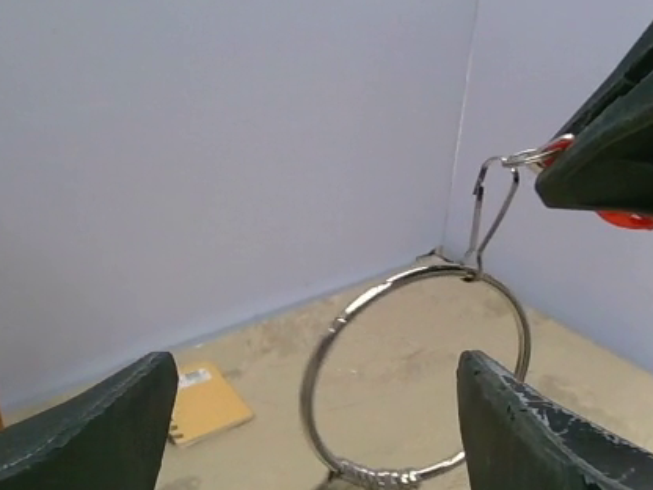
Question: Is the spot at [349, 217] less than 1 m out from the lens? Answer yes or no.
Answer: Yes

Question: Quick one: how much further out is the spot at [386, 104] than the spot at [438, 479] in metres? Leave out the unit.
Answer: 0.260

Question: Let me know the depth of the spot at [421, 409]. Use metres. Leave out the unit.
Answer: 0.642

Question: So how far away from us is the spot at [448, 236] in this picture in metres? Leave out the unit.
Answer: 0.994

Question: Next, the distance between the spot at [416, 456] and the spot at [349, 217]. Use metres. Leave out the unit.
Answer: 0.369

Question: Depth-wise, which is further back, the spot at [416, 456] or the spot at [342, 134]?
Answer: spot at [342, 134]

